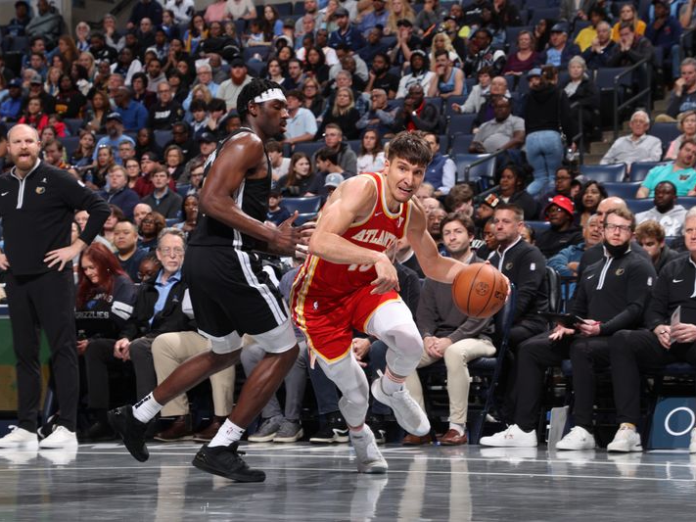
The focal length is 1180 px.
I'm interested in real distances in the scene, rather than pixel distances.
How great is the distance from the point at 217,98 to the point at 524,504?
445 inches

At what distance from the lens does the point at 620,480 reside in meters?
5.68

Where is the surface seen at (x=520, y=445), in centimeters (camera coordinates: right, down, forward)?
(114, 122, 779)

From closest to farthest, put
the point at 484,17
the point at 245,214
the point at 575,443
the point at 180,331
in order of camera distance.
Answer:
the point at 245,214 → the point at 575,443 → the point at 180,331 → the point at 484,17

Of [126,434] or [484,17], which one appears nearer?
[126,434]

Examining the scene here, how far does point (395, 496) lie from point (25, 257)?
3.60 m

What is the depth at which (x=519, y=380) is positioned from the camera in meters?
7.92

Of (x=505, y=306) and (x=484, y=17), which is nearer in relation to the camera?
(x=505, y=306)

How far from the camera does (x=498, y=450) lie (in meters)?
7.52

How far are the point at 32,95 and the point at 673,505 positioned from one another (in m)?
14.7

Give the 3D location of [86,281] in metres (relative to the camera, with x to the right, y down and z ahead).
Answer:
(-2.05, 0.16, 9.23)

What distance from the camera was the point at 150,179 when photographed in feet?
44.5

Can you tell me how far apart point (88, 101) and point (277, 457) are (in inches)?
467

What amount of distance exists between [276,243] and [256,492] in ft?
3.74

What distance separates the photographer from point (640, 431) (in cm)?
774

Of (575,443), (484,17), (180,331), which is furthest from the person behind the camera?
(484,17)

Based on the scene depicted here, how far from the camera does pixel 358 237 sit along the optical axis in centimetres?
573

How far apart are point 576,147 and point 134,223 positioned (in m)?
4.88

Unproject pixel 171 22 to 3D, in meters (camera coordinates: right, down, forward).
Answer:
(-2.90, -3.94, 19.39)

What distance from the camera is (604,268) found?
26.4 ft

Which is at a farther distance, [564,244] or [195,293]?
[564,244]

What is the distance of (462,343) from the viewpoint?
8.07 meters

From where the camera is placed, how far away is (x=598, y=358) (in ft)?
25.4
